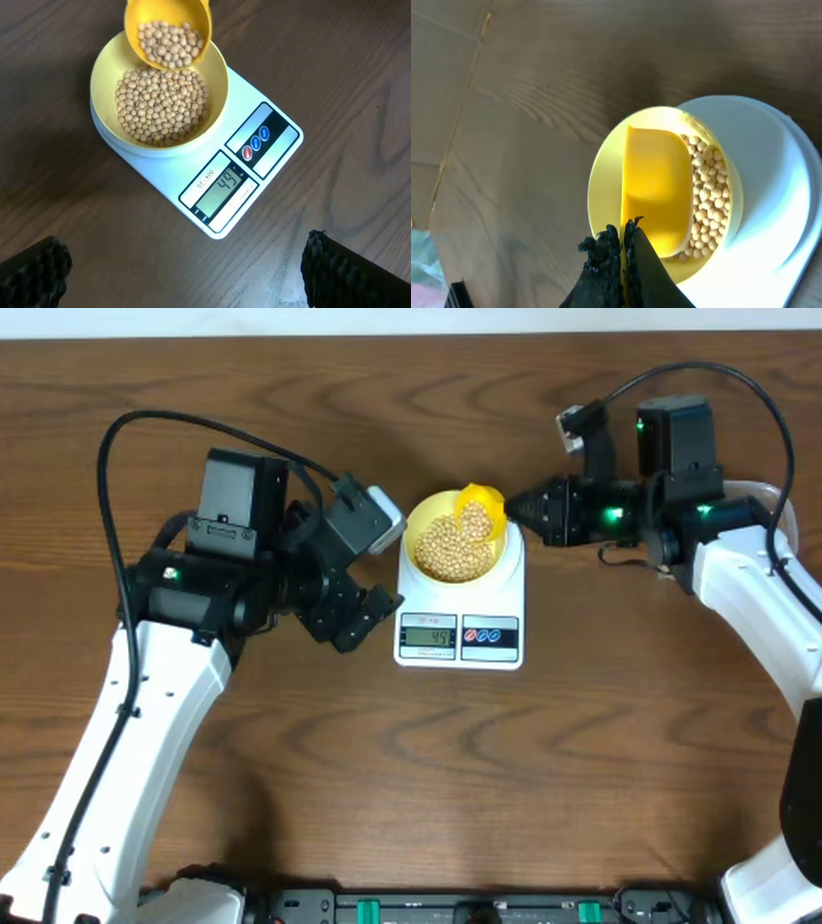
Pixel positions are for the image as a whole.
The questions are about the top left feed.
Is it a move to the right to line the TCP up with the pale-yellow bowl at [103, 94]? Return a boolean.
False
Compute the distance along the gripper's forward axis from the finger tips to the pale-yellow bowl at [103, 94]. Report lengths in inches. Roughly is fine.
7in
